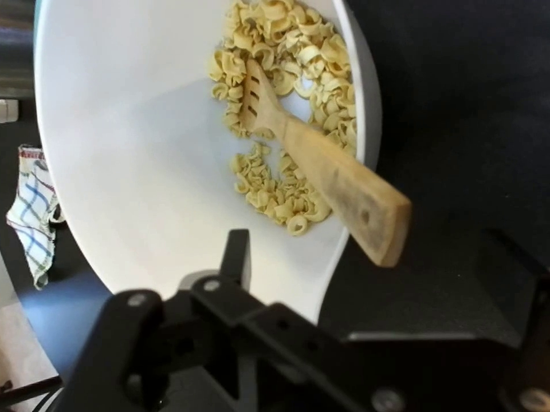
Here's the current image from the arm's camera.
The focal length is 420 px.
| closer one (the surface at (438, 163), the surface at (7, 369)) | The surface at (438, 163). |
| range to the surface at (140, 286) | 32 centimeters. |
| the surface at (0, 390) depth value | 331 centimeters. |
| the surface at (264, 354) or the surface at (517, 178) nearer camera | The surface at (264, 354). |
